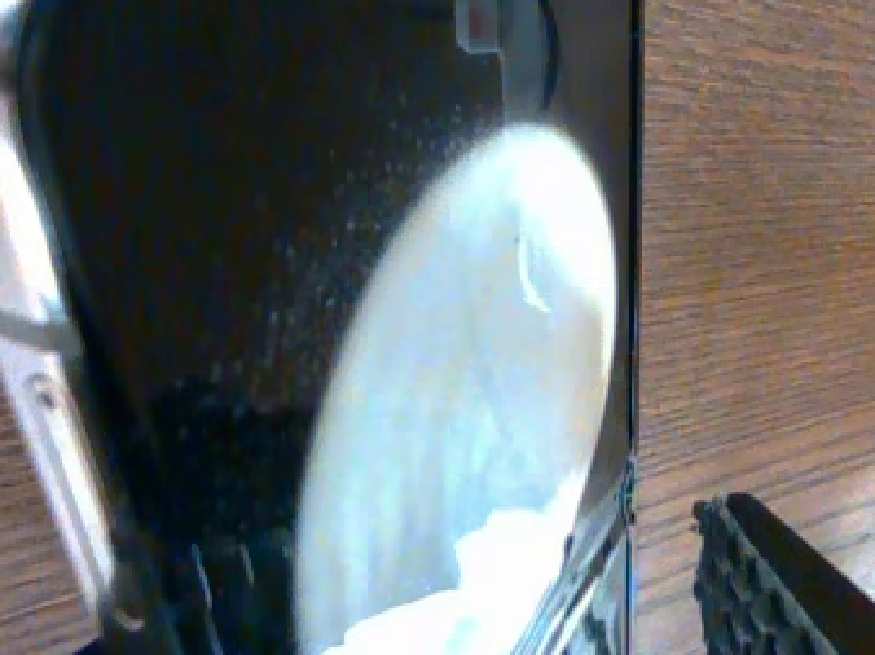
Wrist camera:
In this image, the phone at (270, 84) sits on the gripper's left.
